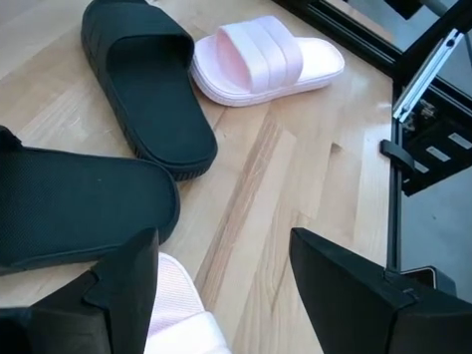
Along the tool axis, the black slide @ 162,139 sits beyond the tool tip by 18.4 centimeters.
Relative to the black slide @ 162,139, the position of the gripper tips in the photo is lower.
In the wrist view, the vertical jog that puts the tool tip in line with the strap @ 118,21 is 9.4 centimeters up.
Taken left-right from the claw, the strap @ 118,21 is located 8.2 centimeters left.
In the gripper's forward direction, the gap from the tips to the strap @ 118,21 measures 23.1 centimeters.
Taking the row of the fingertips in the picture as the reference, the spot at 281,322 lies below it.
